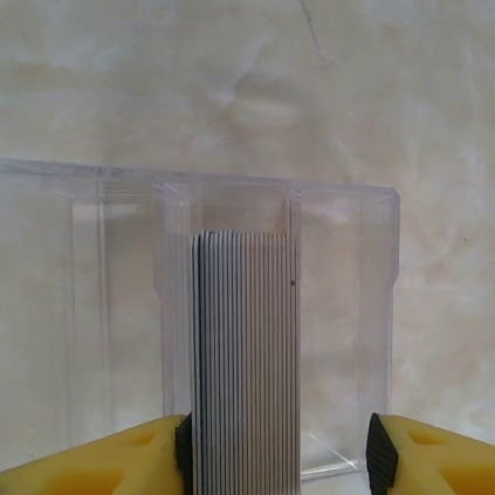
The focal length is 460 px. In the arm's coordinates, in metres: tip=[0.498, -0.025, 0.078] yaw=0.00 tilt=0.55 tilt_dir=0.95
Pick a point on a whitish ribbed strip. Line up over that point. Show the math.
Whitish ribbed strip: at (246, 345)
Spot straight below the gripper: (284, 437)
Gap right in the image ≈ -0.009 m
Gap up in the image ≈ 0.020 m
Image right, in the arm's axes = (cos(yaw), sin(yaw)) = (cos(0.00), sin(0.00)) = (1.000, 0.000)
Image up, in the arm's axes = (-sin(yaw), cos(yaw)) = (0.000, 1.000)
Move = gap right × image right + gap up × image up = -0.009 × (1.000, 0.000) + 0.020 × (0.000, 1.000) = (-0.009, 0.020) m
Target = tip + move = (0.498, -0.025) + (-0.009, 0.020) = (0.489, -0.005) m
Length of the move = √((-0.009)² + 0.020²) = 0.022 m
Lined up before moving (within 0.02 m)? 0.022 ≥ 0.02, so no
